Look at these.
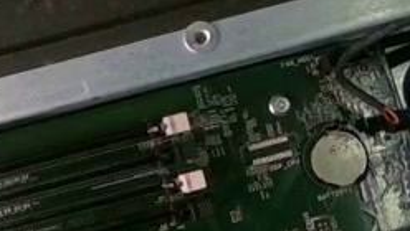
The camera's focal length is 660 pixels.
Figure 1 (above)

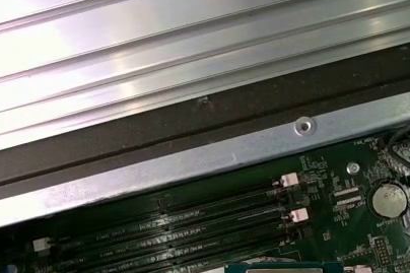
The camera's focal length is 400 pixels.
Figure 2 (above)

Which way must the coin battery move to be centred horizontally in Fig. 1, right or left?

left

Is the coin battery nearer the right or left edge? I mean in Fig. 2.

right

